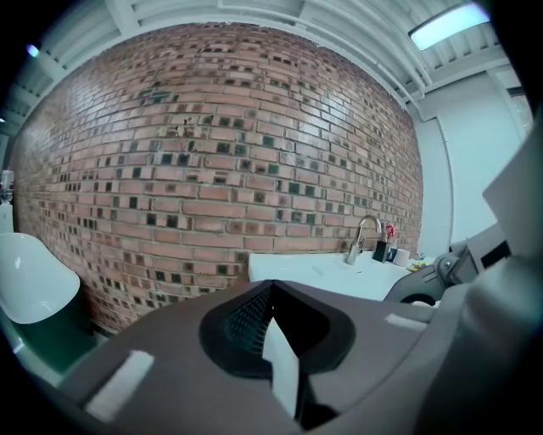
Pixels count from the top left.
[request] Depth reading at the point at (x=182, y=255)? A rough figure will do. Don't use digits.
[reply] four hundred forty-three millimetres
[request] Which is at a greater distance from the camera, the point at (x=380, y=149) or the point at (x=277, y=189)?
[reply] the point at (x=380, y=149)
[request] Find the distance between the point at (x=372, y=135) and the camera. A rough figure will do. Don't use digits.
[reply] six hundred fifty millimetres
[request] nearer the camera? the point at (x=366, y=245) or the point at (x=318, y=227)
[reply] the point at (x=318, y=227)
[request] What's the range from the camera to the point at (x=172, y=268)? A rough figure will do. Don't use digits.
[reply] four hundred thirty-four millimetres
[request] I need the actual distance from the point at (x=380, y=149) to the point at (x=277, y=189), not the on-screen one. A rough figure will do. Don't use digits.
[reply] eight hundred forty-five millimetres
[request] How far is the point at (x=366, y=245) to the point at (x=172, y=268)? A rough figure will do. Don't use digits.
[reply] one thousand thirty-seven millimetres
